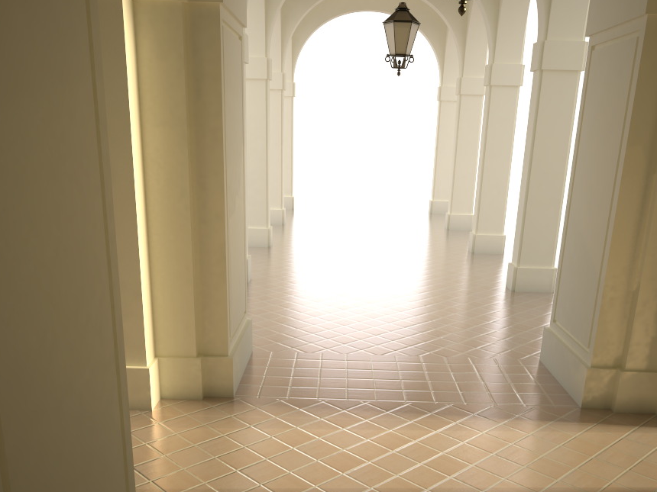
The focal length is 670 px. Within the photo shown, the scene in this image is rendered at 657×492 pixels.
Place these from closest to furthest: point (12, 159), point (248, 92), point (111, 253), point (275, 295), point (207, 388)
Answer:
point (12, 159), point (111, 253), point (207, 388), point (275, 295), point (248, 92)

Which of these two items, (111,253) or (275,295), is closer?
(111,253)

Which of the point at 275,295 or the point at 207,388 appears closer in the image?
the point at 207,388

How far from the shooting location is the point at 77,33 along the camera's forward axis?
285cm

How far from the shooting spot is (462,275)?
12.9 meters

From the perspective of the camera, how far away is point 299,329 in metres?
9.03

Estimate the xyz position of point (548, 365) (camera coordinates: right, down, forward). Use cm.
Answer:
(256, 139, 768)

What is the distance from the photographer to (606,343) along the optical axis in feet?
21.3

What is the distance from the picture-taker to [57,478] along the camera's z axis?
249 cm

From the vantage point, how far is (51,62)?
2592mm

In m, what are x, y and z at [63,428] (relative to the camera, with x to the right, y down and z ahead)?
(-1.05, 0.72, 2.57)

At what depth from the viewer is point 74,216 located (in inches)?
108

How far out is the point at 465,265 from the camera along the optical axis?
14.0 m

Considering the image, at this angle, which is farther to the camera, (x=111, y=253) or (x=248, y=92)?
(x=248, y=92)

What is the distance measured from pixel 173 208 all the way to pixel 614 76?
14.1 ft

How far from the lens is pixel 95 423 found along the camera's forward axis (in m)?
2.92

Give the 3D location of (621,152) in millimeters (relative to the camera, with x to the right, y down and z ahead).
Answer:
(2655, -834, 6282)

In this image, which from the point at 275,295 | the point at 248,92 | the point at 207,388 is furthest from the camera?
the point at 248,92

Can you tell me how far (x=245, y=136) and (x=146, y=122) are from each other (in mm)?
5576

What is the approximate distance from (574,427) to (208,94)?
177 inches

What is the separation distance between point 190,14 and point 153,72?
58cm

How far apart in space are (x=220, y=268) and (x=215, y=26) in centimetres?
209

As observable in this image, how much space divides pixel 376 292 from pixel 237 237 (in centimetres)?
466
